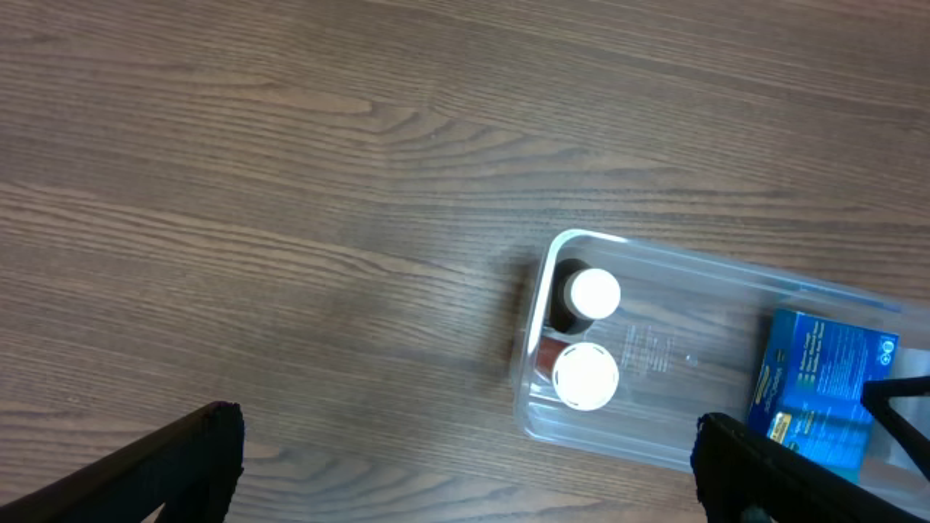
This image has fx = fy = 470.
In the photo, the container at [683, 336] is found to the right of the gripper.
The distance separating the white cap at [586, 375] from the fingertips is 15.9 centimetres.
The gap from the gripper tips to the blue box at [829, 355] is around 37.9 centimetres.
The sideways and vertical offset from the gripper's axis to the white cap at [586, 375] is 6.1 centimetres to the right and 8.5 centimetres down.
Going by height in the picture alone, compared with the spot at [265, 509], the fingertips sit higher.
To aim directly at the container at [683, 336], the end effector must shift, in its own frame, down.
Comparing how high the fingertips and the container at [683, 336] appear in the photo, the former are lower.
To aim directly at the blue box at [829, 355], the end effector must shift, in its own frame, down.
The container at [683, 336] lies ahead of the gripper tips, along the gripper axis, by 25.6 centimetres.
